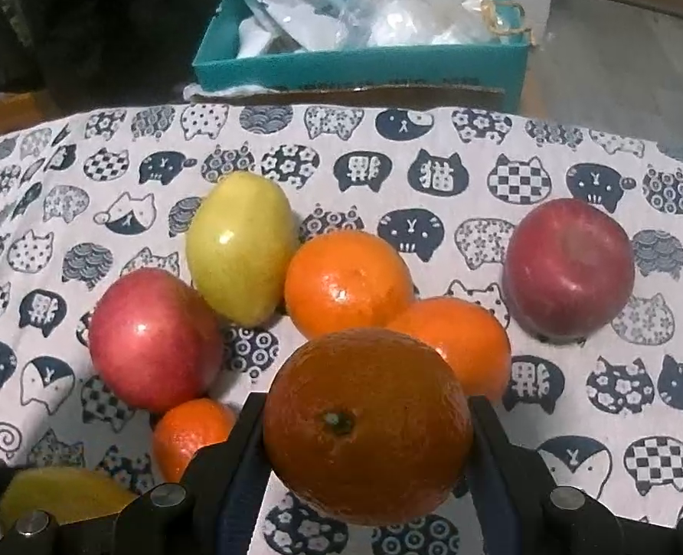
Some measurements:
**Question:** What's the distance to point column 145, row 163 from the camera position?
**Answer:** Point column 145, row 163 sits about 342 millimetres away.

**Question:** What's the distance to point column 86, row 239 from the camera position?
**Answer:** Point column 86, row 239 sits about 306 millimetres away.

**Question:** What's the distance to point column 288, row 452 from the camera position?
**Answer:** Point column 288, row 452 sits about 89 millimetres away.

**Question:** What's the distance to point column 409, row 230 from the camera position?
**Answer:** Point column 409, row 230 sits about 290 millimetres away.

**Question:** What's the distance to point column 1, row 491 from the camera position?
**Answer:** Point column 1, row 491 sits about 157 millimetres away.

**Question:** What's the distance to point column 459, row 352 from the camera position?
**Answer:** Point column 459, row 352 sits about 186 millimetres away.

